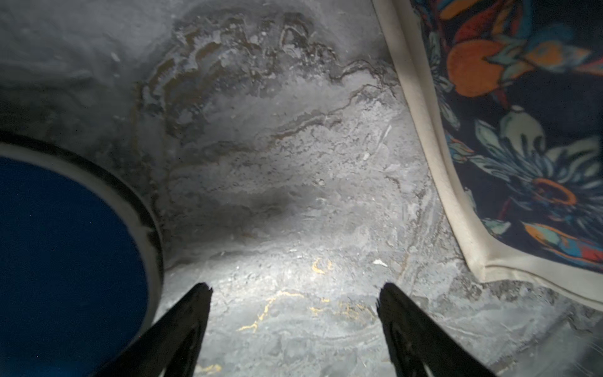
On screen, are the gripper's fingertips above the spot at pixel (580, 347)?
Yes.

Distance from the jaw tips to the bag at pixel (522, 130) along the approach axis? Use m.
Looks like 0.031 m.

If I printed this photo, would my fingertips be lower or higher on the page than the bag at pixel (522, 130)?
In the photo, the fingertips appear lower than the bag at pixel (522, 130).

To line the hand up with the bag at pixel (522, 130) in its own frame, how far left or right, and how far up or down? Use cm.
Move the gripper 10.0 cm right and 6.4 cm up.

